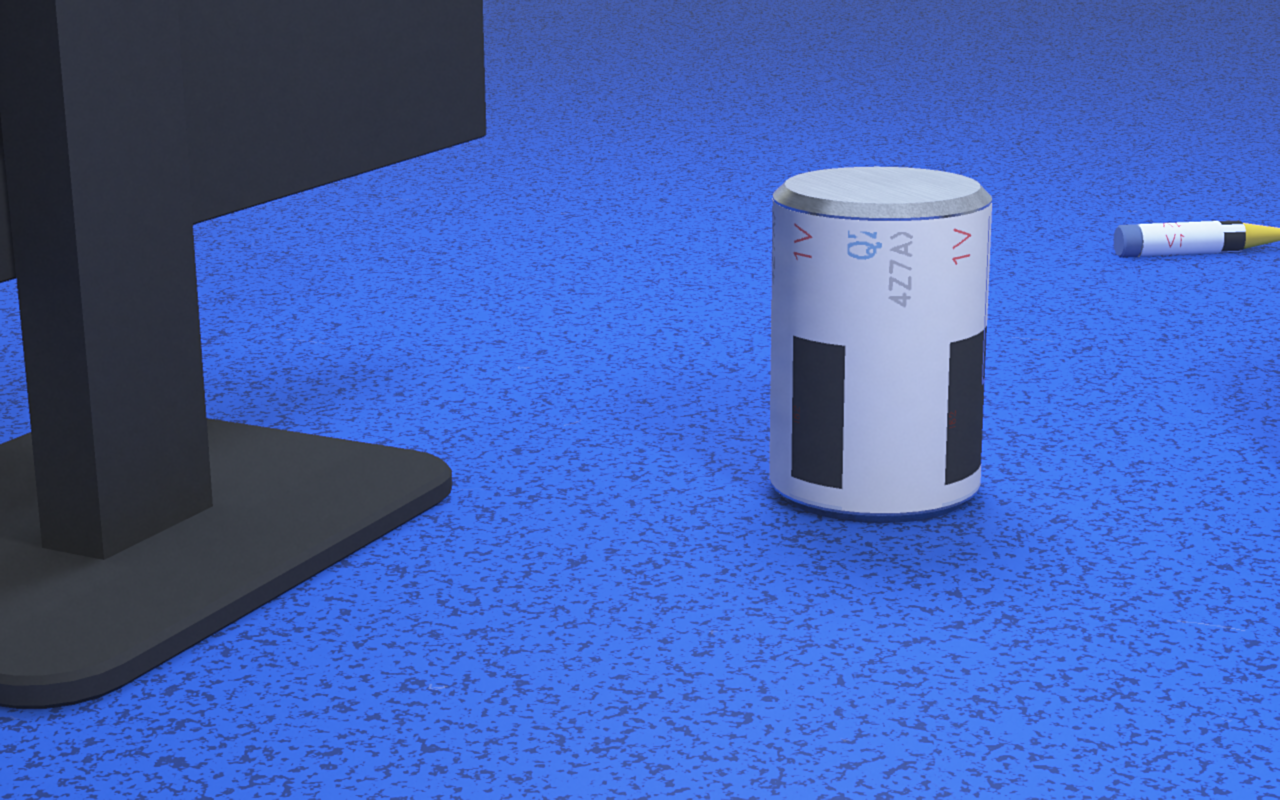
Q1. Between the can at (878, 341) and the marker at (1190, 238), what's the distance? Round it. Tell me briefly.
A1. About 18 inches apart.

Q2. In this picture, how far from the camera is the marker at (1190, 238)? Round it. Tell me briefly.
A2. Roughly 43 inches from the viewpoint.

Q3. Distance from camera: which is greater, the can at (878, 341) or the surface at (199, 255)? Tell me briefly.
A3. Looks like the surface at (199, 255).

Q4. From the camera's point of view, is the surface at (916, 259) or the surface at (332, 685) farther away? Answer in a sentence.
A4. The surface at (916, 259) is the farther one.

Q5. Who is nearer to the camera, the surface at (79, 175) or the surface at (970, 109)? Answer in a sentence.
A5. I'd say the surface at (79, 175).

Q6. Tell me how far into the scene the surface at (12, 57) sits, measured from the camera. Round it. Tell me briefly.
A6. Close to 24 inches.

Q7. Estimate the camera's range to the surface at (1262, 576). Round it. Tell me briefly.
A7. Depth: 26 inches.

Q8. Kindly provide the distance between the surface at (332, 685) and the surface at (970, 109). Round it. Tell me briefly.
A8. Best guess: 43 inches.

